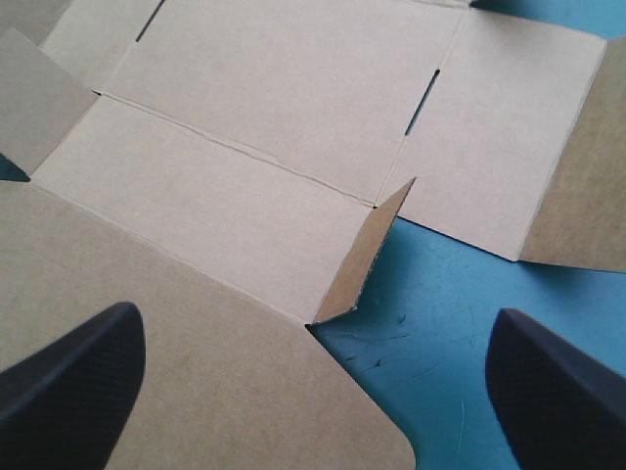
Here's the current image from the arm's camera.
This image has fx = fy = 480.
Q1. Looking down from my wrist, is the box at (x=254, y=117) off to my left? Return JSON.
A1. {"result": true}

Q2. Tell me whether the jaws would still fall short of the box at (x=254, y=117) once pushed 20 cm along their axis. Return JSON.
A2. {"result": true}

